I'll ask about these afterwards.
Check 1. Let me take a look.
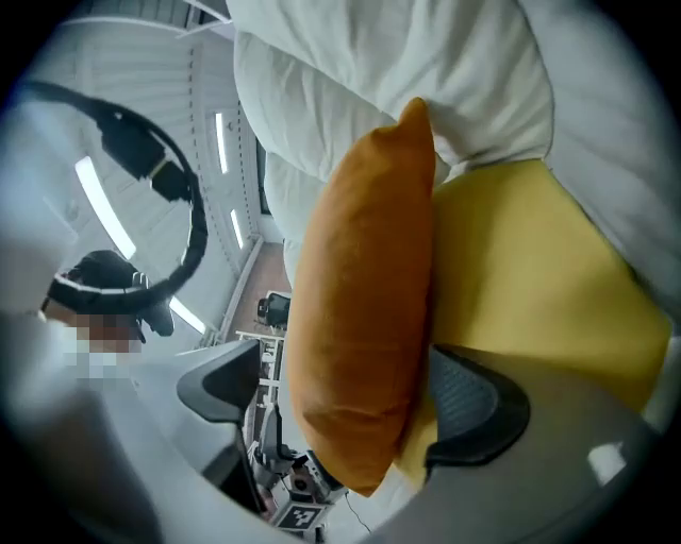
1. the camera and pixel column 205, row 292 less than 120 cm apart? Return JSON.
{"estimate": false}
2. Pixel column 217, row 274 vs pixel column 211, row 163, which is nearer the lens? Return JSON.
{"estimate": "pixel column 211, row 163"}
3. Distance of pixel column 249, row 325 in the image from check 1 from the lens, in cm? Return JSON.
{"estimate_cm": 351}
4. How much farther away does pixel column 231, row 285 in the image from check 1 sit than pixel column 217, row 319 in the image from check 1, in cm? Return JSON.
{"estimate_cm": 68}
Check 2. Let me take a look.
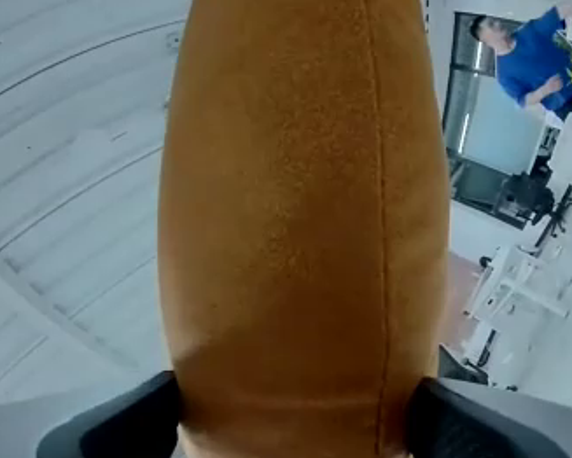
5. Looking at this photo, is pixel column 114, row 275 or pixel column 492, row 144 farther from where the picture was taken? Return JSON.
{"estimate": "pixel column 492, row 144"}
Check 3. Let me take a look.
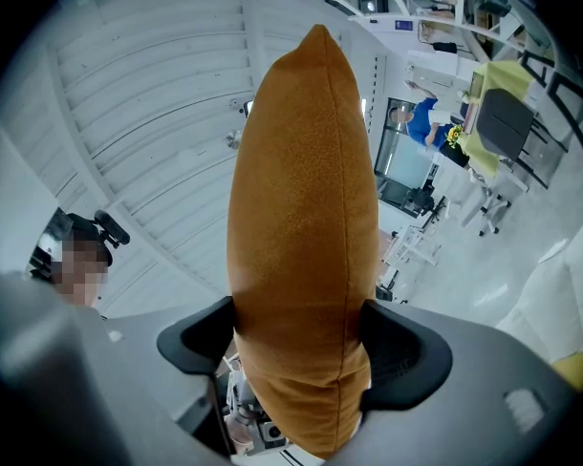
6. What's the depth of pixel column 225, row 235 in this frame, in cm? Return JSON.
{"estimate_cm": 219}
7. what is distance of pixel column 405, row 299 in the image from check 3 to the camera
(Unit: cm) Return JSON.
{"estimate_cm": 213}
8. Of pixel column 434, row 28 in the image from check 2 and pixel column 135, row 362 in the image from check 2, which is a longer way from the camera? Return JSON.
{"estimate": "pixel column 434, row 28 in the image from check 2"}
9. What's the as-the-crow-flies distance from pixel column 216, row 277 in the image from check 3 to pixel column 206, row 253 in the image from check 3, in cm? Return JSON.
{"estimate_cm": 65}
